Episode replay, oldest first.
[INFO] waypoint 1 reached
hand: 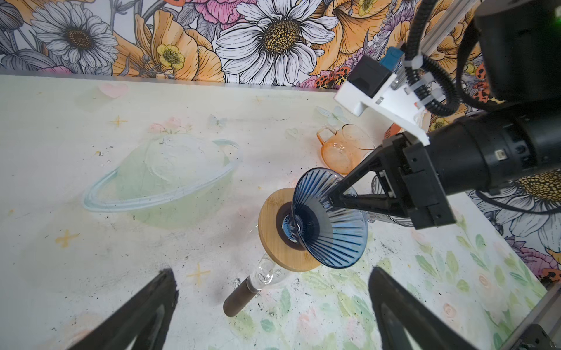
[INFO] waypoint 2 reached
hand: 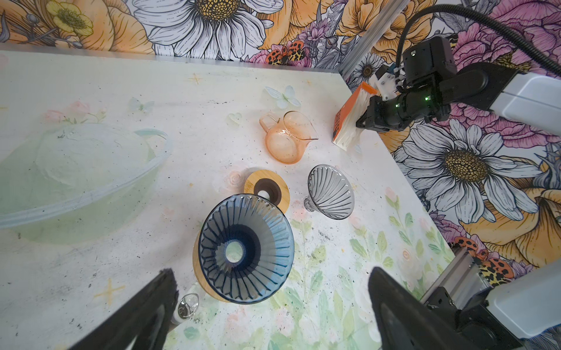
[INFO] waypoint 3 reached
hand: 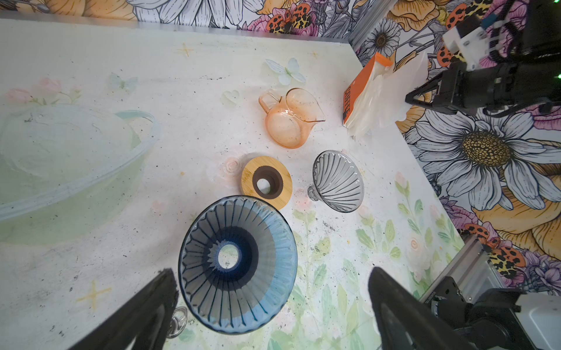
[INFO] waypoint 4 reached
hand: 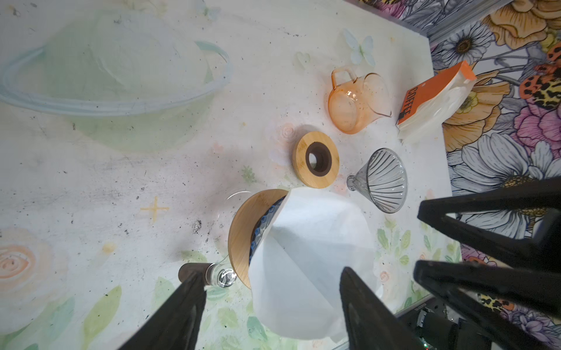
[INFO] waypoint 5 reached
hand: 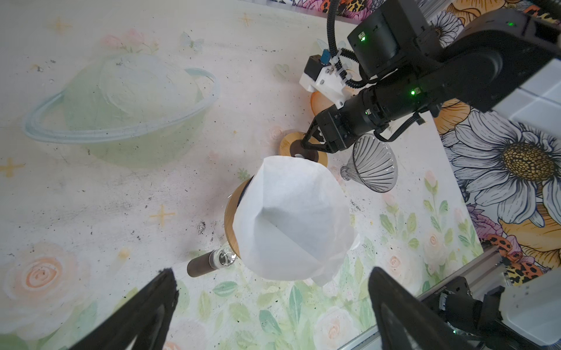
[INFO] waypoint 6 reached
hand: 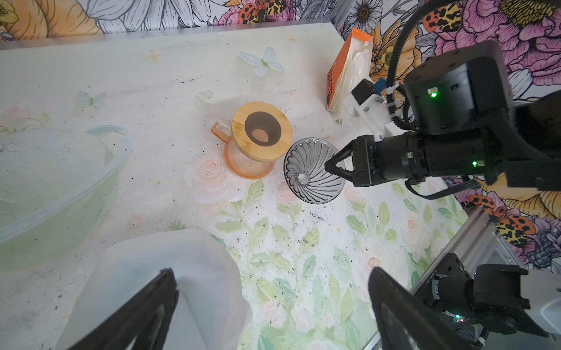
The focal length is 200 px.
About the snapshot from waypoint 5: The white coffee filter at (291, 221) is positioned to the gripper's right.
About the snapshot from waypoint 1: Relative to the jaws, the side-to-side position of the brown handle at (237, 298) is 4 cm left.
